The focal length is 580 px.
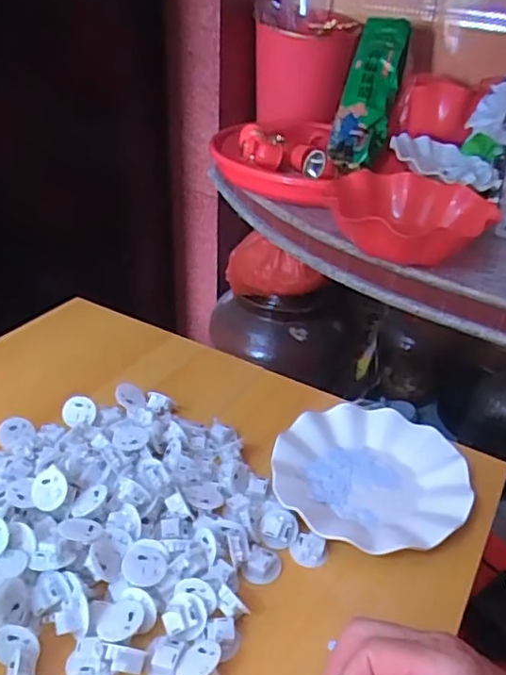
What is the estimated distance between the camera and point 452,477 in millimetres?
537

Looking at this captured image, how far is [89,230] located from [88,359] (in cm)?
68.4

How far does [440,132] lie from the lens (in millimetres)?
1096

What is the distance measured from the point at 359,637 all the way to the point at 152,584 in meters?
0.179

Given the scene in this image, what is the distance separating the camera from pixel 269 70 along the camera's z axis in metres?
1.208

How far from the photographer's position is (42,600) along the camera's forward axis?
15.93 inches

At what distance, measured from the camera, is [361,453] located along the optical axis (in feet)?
1.889

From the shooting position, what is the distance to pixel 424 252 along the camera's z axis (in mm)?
714

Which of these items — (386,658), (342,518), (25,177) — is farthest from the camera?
(25,177)

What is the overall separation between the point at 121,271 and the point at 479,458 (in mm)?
1008

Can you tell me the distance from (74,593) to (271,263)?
83.6 cm

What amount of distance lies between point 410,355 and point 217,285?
473 mm

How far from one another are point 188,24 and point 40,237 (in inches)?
21.05

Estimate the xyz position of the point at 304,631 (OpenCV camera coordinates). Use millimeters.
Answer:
(40, 225, 422)

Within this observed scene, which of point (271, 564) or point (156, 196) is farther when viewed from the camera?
point (156, 196)

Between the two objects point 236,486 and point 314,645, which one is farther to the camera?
point 236,486

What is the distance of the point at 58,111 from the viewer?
1120 millimetres

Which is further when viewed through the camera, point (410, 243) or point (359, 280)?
point (359, 280)

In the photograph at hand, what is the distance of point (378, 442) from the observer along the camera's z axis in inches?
23.05

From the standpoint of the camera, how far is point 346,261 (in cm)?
83.1

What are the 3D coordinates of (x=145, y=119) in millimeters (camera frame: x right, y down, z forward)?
(-200, -406, 1156)

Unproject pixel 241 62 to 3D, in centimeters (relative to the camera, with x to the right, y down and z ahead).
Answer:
(-1.9, -51.6, 116.8)

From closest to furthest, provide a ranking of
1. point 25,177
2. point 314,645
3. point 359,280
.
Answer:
point 314,645, point 359,280, point 25,177
